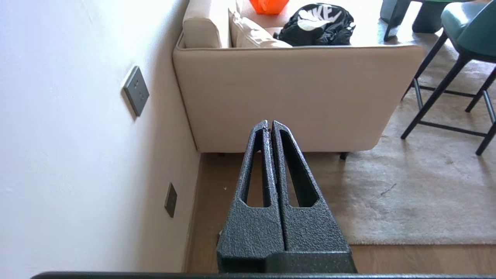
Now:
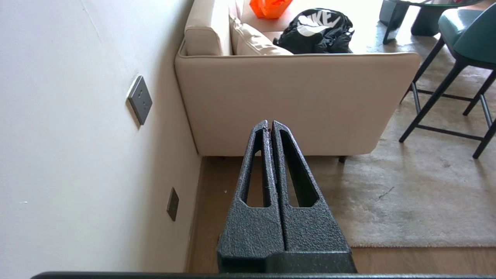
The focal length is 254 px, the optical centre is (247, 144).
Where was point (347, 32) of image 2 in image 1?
[348, 27]
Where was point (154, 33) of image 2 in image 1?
[150, 23]
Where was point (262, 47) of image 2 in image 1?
[261, 41]
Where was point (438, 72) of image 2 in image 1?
[439, 69]
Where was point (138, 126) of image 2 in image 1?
[134, 118]
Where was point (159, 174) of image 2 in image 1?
[157, 169]
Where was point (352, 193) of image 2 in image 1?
[354, 190]
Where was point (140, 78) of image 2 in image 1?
[136, 68]
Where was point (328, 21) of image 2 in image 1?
[329, 15]
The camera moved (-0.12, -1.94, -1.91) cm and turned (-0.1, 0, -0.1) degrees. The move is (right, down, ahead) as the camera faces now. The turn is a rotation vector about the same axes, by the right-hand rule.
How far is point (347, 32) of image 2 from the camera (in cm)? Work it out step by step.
In image 1: (348, 27)
Lens distortion: small
Corrected for the turn = (348, 27) rotated by (0.1, 0, 0.1) degrees = (348, 27)
Disparity in y = 27 - 32 = -5 px, too small to triangulate
Estimated depth: about 130.0 cm
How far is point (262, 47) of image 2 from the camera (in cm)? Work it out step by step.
In image 1: (261, 41)
Lens distortion: small
Corrected for the turn = (261, 41) rotated by (0.1, 0, 0.1) degrees = (261, 41)
Disparity in y = 41 - 47 = -6 px, too small to triangulate
Estimated depth: about 99.4 cm
